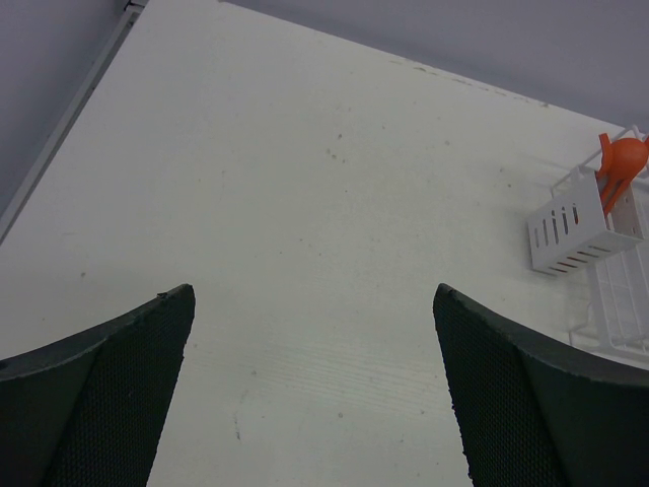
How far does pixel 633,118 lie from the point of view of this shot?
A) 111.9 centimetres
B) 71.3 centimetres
B
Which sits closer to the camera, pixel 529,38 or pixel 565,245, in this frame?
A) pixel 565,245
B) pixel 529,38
A
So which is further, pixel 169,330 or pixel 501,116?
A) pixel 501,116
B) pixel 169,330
A
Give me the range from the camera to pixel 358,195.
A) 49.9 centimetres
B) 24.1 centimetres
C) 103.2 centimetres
A
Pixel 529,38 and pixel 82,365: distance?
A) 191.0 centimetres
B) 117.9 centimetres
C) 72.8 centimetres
C
